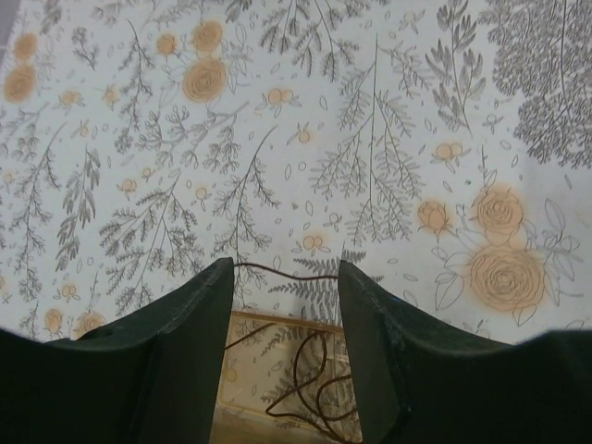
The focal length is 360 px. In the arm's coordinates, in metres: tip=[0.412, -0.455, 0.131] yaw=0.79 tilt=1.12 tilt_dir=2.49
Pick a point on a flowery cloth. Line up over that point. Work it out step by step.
Flowery cloth: pixel (403, 139)
Spot straight below the gripper: (324, 284)
Offset right in the picture ≈ 0.058 m
Offset up in the picture ≈ 0.098 m
Picture right, in the arm's axes = (cos(yaw), sin(yaw)) = (cos(0.79), sin(0.79)) = (0.704, 0.710)
Picture up, in the arm's axes = (-sin(yaw), cos(yaw)) = (-0.710, 0.704)
Move = offset right · picture right + offset up · picture up = 0.058 · (0.704, 0.710) + 0.098 · (-0.710, 0.704) = (-0.029, 0.110) m
Target = tip + move = (0.412, -0.455) + (-0.029, 0.110) = (0.383, -0.345) m
Distance to move = √((-0.029)² + 0.110²) = 0.114 m
Already lined up (within 0.02 m)? 0.114 ≥ 0.02, so no
